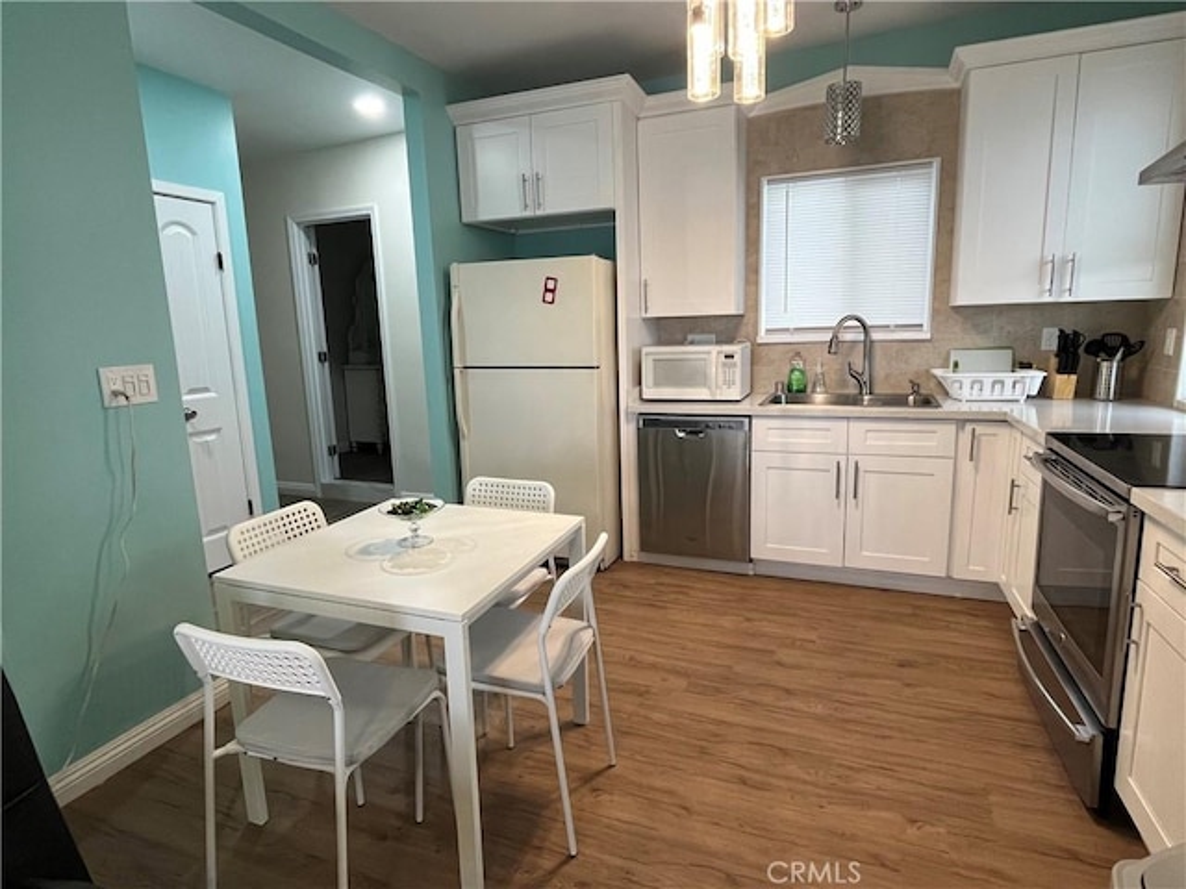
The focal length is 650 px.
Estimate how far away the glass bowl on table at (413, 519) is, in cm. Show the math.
Opposite edges: (384, 505), (443, 505)
Physical size ≈ 17.3 cm
Size in pixels = 443 − 384 = 59 px
Distance = focal length × physical size ÷ size in pixels = 650 × 17.3 ÷ 59 = 190.6 cm
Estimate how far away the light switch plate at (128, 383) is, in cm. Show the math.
Opposite edges: (100, 388), (156, 381)
Physical size ≈ 18.0 cm
Size in pixels = √((156 − 100)² + (388 − 381)²) = 56 px
Distance = focal length × physical size ÷ size in pixels = 650 × 18.0 ÷ 56 = 208.9 cm
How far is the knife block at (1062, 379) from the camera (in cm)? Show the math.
Opposite edges: (1054, 354), (1053, 400)
Physical size ≈ 21.7 cm
Size in pixels = √((1054 − 1053)² + (400 − 354)²) = 46 px
Distance = focal length × physical size ÷ size in pixels = 650 × 21.7 ÷ 46 = 306.6 cm
